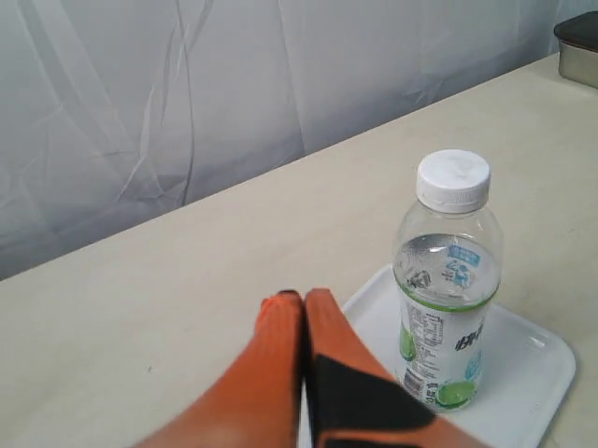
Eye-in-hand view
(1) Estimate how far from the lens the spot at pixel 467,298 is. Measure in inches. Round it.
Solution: 11 in
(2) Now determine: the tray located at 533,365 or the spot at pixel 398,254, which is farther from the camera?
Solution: the tray located at 533,365
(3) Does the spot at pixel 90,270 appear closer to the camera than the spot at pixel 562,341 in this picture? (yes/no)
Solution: no
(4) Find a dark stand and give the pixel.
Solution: not in view
